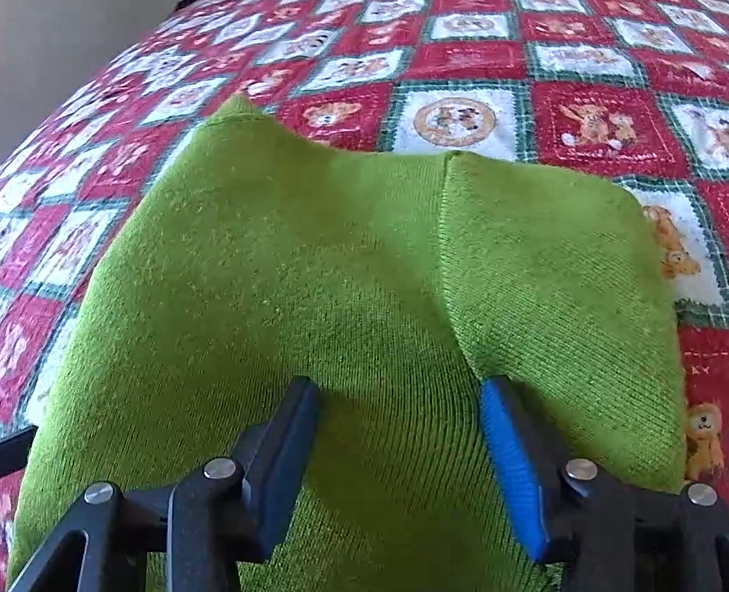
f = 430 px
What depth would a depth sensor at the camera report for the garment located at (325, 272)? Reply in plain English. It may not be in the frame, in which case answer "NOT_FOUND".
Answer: The depth is 5.4 inches.
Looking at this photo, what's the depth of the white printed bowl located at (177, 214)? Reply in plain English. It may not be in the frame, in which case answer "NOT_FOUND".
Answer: NOT_FOUND
